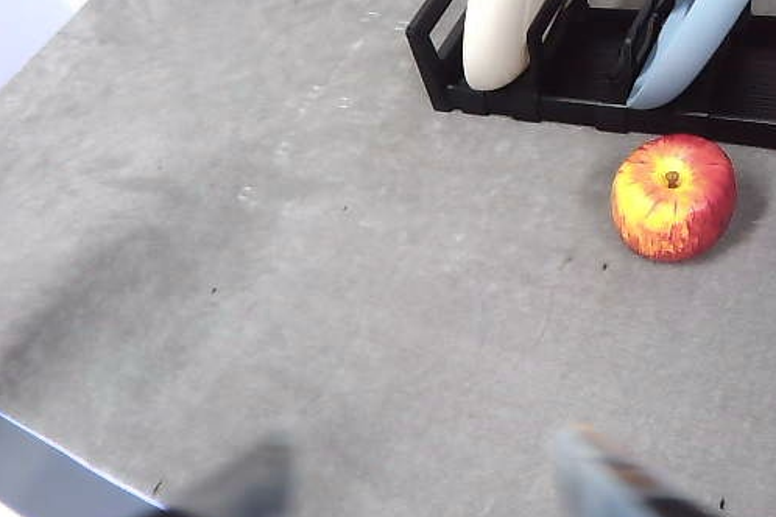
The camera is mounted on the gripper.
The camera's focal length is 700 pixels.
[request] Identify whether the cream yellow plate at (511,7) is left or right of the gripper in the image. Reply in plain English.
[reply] Horizontally, the cream yellow plate at (511,7) is offset from the gripper to the right.
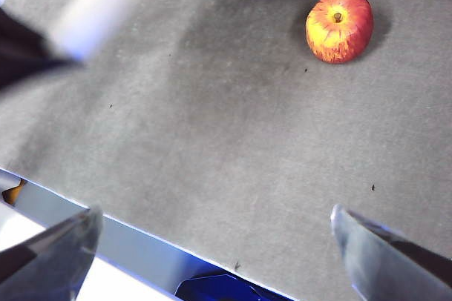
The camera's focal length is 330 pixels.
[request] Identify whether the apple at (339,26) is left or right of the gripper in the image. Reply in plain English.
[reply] Horizontally, the apple at (339,26) is offset from the gripper to the right.
